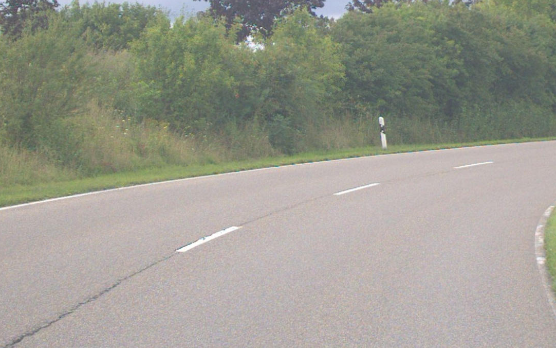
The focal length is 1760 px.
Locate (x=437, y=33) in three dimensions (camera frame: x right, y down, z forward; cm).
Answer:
(583, -510, 6425)

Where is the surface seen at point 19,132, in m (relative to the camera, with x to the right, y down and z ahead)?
(-5.33, -0.85, 36.35)

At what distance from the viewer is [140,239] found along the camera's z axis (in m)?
19.9

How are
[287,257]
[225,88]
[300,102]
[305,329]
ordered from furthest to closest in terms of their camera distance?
1. [300,102]
2. [225,88]
3. [287,257]
4. [305,329]

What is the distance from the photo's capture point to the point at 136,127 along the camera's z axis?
139 feet

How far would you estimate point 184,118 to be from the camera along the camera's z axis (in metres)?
45.5

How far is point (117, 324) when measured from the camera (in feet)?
41.0

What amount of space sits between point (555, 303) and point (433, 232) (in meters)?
7.51

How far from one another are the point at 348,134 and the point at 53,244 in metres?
34.9

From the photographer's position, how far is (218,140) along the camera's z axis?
45.9 metres

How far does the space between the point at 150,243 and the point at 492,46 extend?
47921mm

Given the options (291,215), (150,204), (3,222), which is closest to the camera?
(3,222)

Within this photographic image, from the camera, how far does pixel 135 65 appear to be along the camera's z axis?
46.6m

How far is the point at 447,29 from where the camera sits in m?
64.3

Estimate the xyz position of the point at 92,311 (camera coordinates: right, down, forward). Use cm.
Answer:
(-138, 102, 1321)

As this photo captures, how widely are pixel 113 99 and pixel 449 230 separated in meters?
22.6

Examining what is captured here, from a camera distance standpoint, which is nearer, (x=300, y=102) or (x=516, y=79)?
(x=300, y=102)

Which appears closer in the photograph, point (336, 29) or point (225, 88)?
point (225, 88)

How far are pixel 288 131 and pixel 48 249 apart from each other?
3072 cm

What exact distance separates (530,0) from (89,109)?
39707mm

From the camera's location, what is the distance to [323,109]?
53.8 meters

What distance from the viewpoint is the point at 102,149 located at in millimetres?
37715

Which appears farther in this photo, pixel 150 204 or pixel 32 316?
pixel 150 204
